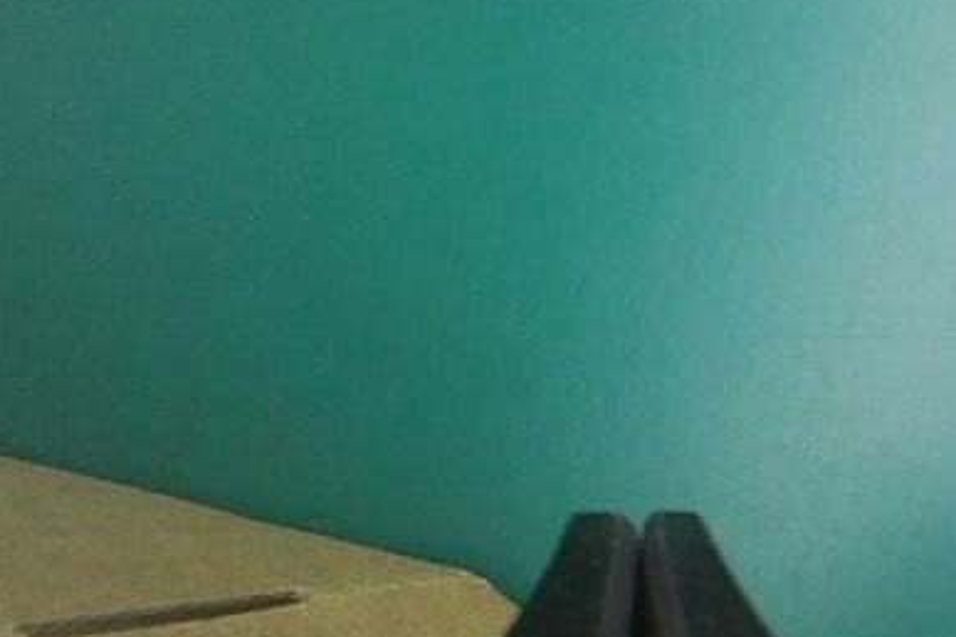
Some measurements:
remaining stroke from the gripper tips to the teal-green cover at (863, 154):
0.157 meters
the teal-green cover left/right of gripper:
right
